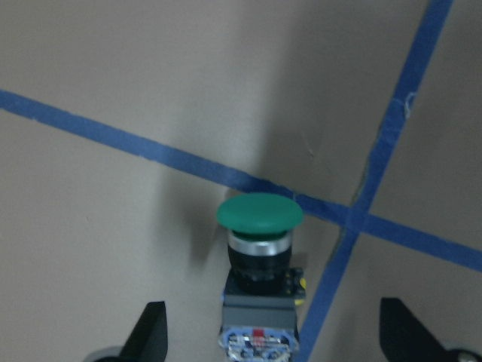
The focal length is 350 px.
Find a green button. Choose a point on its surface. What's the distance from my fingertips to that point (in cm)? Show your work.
Where the fingertips would meet: at (270, 307), depth ≈ 16.0 cm
Green button: at (257, 214), depth ≈ 14.9 cm
Ahead = object depth - fingertip depth = 14.9 - 16.0 = -1.1 cm
Right of the fingertips ≈ -0.6 cm
Down from the fingertips ≈ -4.4 cm
Total distance = sqrt(ahead^2 + right^2 + down^2) = sqrt((-1.1)^2 + (-0.6)^2 + (-4.4)^2) = 4.6 cm
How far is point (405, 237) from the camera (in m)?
0.175
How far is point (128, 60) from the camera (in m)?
0.172
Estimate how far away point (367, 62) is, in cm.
16.2
